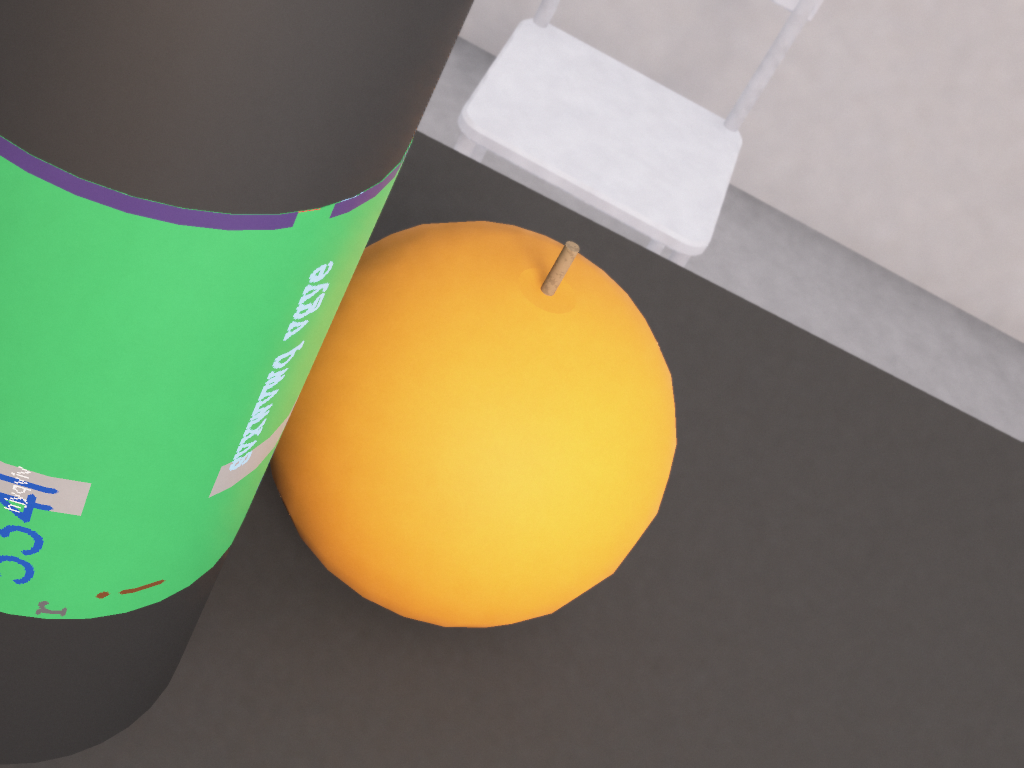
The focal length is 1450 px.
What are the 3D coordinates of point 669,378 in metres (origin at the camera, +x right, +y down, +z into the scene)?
(0.028, -0.001, 0.259)

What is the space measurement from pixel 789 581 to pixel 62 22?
0.743 ft

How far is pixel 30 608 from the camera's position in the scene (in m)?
0.194

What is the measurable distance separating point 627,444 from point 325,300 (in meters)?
0.079

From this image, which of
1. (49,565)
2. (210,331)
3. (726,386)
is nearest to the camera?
(210,331)

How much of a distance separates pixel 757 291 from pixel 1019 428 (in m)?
0.644

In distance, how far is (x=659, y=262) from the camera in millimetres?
386

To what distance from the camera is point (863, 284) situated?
328.6 centimetres

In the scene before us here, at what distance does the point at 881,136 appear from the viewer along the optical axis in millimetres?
3186

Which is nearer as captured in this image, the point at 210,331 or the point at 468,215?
the point at 210,331

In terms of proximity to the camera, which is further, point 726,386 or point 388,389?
point 726,386

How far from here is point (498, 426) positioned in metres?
0.228

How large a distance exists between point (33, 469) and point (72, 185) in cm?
4.4

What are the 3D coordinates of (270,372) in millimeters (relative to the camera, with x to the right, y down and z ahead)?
(-29, -1, 177)

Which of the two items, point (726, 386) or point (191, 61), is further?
point (726, 386)

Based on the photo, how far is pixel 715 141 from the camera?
250.1cm

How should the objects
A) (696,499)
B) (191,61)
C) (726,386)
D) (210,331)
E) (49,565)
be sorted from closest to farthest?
(191,61) → (210,331) → (49,565) → (696,499) → (726,386)

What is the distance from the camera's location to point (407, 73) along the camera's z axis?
0.492 ft

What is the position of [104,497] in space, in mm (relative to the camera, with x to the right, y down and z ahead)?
(-50, 14, 180)

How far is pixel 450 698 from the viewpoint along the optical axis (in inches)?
10.38

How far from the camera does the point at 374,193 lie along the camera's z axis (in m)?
0.165

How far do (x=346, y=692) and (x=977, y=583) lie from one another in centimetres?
16.7
